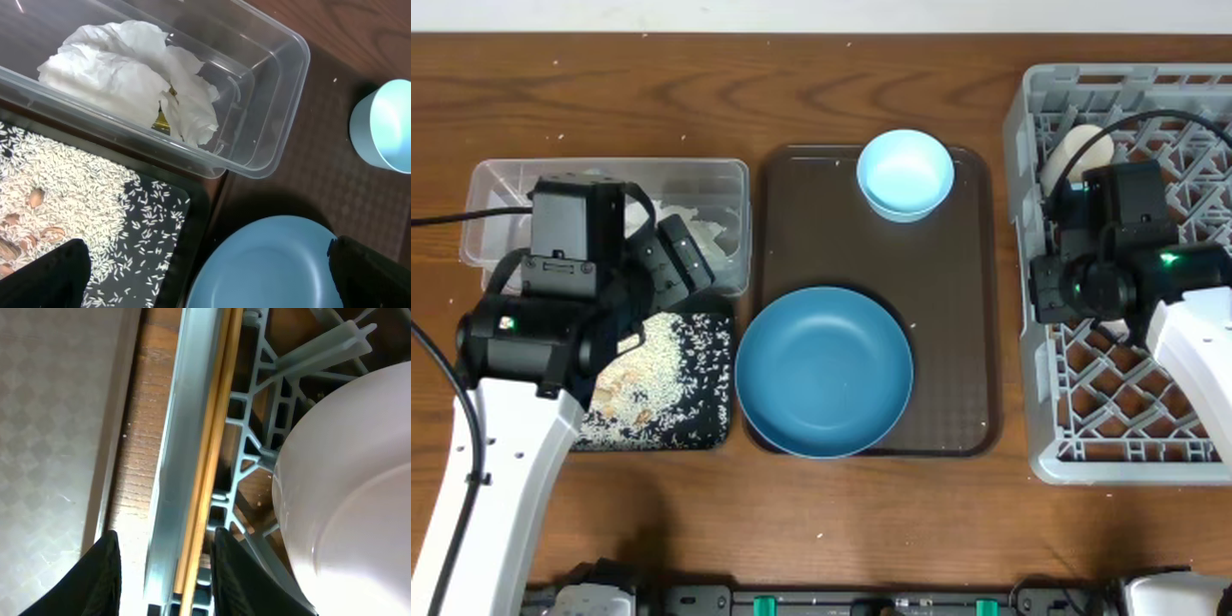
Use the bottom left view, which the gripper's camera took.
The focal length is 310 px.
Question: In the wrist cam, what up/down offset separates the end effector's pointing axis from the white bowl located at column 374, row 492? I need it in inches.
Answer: up 0.8

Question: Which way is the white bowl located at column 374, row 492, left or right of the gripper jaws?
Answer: right

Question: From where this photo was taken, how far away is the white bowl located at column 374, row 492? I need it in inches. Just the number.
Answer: 3.6

